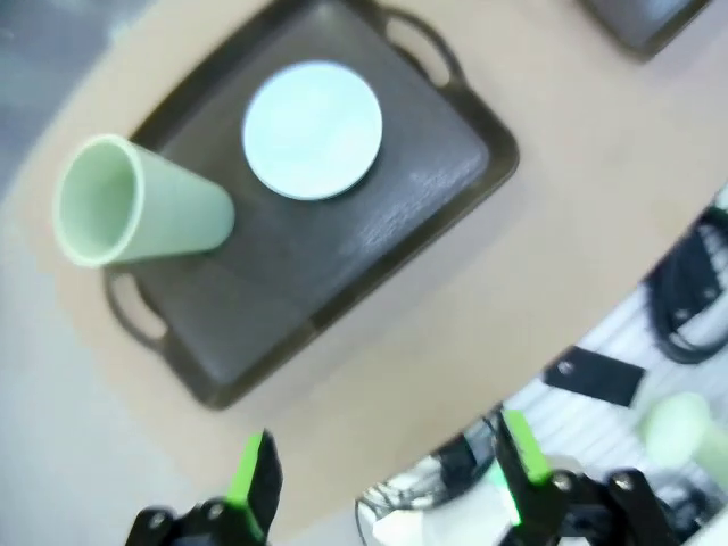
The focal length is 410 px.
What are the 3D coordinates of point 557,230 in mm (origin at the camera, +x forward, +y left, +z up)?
(347, -177, 44)

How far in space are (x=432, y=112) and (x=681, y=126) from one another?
0.270 meters

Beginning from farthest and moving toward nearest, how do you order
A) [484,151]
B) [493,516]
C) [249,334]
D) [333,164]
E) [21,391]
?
[21,391] → [493,516] → [249,334] → [484,151] → [333,164]

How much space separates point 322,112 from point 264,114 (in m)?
0.049

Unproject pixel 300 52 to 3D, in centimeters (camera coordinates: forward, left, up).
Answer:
(35.7, 6.0, 21.9)

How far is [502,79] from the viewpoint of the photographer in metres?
0.339

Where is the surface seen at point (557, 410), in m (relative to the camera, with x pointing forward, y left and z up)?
(0.500, -0.265, -0.178)

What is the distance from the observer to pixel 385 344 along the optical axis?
377 millimetres

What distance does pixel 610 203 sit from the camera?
0.337m

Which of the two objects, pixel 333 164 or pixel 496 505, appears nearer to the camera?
pixel 333 164

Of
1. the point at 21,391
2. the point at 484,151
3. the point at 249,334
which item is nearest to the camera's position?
the point at 484,151

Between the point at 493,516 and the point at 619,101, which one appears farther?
the point at 493,516

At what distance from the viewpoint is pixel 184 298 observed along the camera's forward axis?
0.395 meters

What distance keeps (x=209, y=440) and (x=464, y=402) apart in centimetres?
27.6

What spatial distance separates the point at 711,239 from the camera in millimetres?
435

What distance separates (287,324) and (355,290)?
7.5 centimetres

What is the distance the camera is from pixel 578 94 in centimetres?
33.0

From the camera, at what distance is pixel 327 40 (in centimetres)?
35.3

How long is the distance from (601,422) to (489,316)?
30.7 centimetres

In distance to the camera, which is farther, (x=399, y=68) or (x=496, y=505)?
(x=496, y=505)

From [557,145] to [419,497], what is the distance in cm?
45.4

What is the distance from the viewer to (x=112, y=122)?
0.396 meters

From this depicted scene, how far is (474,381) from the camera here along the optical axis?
0.370 meters
